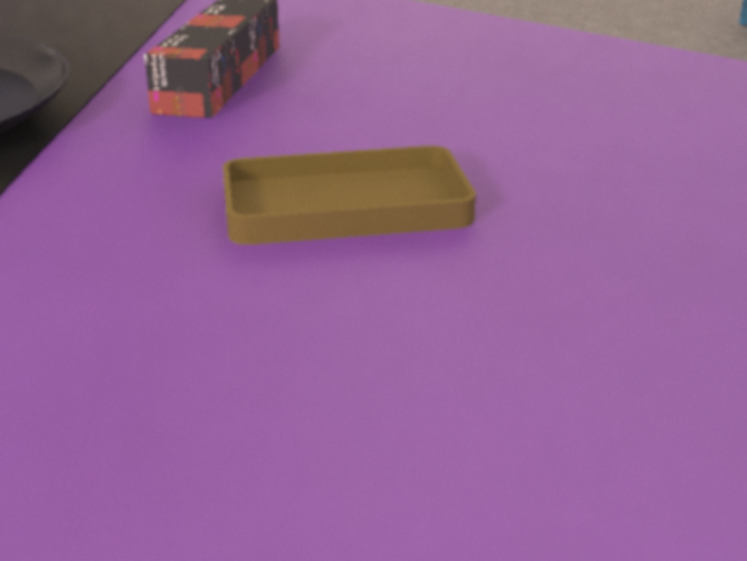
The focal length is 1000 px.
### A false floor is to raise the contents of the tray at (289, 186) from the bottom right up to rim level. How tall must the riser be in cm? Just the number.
0.8

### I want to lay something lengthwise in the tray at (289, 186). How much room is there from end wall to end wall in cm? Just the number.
8.0

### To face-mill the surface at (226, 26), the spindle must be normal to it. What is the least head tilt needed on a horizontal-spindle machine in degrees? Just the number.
89

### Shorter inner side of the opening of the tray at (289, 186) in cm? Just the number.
4.5

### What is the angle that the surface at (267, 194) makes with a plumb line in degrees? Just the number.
90

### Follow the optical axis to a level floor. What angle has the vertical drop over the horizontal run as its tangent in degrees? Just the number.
30

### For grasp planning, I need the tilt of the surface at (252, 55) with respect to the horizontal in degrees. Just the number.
90

